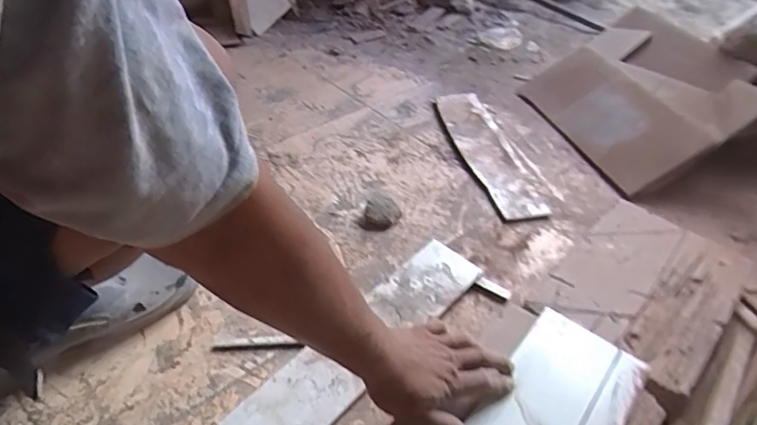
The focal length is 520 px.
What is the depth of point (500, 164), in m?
0.990
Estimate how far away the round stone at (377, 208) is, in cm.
84.0
